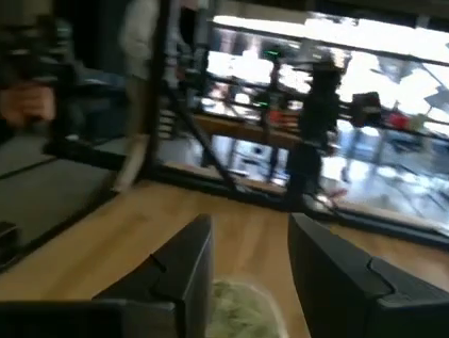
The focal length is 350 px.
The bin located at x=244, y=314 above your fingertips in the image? No.
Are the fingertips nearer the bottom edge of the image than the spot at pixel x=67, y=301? No.
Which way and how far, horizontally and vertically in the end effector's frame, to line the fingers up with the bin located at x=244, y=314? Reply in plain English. To center the bin located at x=244, y=314 on the tool axis, the gripper moves 0.9 cm to the right and 20.8 cm down.
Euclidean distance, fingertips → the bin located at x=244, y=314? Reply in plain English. The bin located at x=244, y=314 sits 28.3 cm from the gripper's fingertips.
